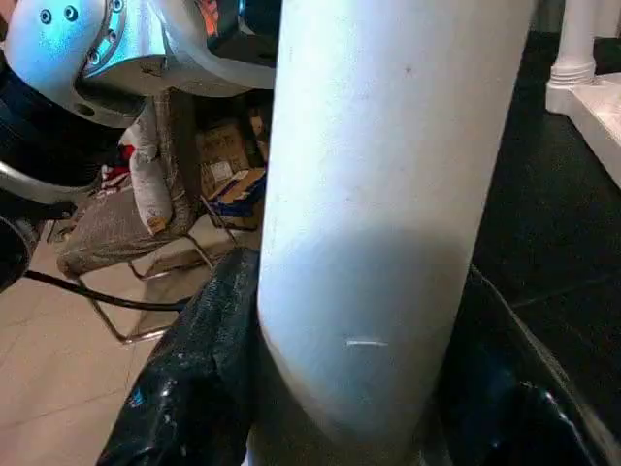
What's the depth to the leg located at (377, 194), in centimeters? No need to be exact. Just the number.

6

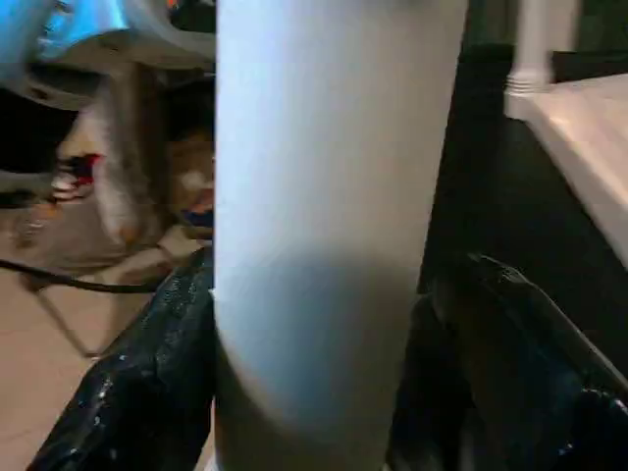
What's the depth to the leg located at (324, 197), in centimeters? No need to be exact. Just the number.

6

